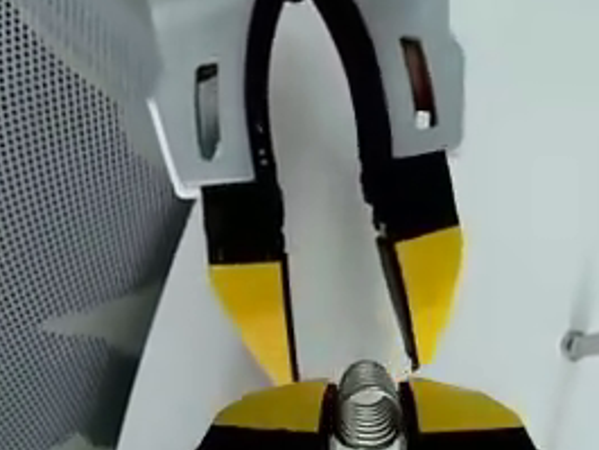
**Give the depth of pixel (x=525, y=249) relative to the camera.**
roughly 0.238 m

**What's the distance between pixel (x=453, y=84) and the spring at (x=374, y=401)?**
roughly 0.089 m

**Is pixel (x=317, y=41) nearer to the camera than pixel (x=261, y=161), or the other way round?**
pixel (x=261, y=161)

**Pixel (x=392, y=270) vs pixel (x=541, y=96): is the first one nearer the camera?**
yes

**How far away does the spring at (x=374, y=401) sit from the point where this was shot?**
roughly 0.115 m

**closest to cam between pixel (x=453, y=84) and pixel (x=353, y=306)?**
pixel (x=453, y=84)

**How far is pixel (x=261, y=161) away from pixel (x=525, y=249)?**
roughly 0.174 m

